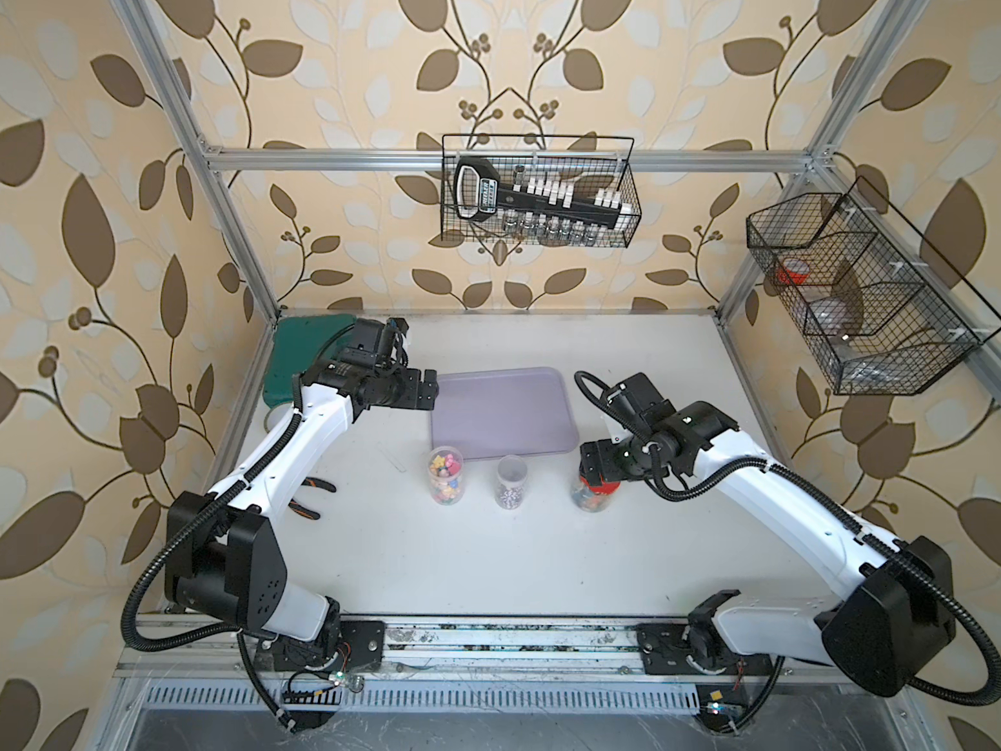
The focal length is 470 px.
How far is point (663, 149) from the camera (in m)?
0.928
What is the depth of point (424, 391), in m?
0.772
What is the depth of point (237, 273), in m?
1.123
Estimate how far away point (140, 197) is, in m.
0.783
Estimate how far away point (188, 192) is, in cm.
93.5
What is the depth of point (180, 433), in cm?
89.1
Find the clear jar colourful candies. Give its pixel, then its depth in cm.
(445, 463), 86.7 cm
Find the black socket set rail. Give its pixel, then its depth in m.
(533, 208), 0.868 m
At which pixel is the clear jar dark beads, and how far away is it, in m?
(511, 474), 0.865 m
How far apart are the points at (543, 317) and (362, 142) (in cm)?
58.9
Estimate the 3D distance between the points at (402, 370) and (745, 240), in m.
0.695
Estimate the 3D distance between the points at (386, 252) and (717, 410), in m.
0.801
